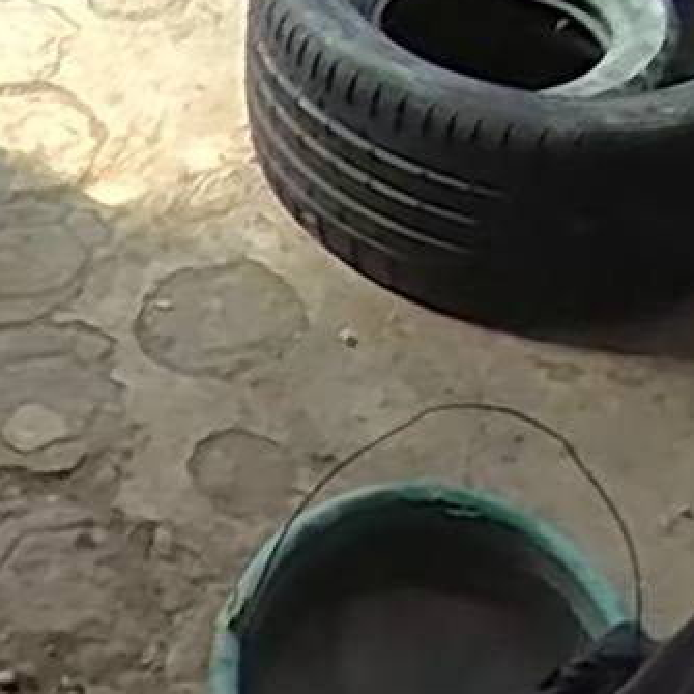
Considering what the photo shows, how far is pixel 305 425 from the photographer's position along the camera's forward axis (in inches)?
50.45

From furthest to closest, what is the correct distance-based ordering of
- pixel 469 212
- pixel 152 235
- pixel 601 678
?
pixel 152 235 → pixel 469 212 → pixel 601 678

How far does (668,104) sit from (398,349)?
0.354m

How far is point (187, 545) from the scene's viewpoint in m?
1.182

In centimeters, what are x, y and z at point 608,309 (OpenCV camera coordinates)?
(26.5, -3.8, 137.9)

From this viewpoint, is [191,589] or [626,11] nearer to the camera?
[191,589]

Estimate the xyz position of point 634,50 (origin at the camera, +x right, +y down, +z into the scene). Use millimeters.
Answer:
(296, -304, 1376)

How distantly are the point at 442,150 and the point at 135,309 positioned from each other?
1.161ft

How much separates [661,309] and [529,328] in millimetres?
137

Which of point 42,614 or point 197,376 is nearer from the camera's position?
point 42,614

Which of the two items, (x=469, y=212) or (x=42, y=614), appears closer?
(x=42, y=614)

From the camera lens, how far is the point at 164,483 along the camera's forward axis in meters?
1.221

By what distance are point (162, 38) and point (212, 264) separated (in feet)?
1.292

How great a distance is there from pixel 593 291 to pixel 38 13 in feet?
2.655

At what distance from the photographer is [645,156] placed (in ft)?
3.976

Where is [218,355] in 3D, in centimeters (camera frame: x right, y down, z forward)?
(-12.6, 0.8, 132.4)

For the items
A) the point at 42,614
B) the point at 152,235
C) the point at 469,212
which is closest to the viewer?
the point at 42,614

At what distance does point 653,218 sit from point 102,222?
0.582 m

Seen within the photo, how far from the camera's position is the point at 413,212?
1.301 m

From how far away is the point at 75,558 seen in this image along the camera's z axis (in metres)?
1.166

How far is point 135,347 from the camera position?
1324mm

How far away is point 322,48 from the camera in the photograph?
127.0 cm

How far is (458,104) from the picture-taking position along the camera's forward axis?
1197 millimetres
